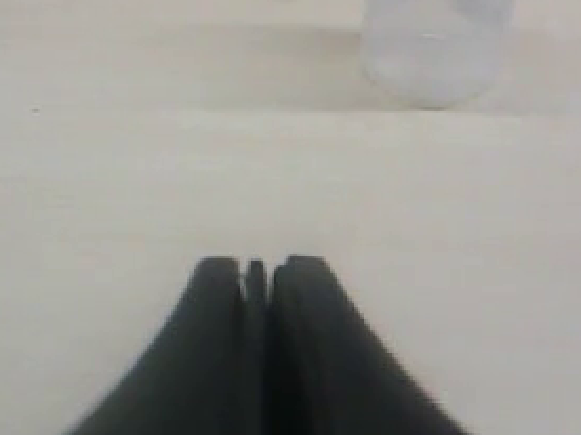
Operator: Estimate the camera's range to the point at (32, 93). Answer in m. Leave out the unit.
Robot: 0.496
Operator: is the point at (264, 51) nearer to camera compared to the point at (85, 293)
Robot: no
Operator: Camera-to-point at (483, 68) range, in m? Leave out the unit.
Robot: 0.486
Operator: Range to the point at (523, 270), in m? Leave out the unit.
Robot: 0.406
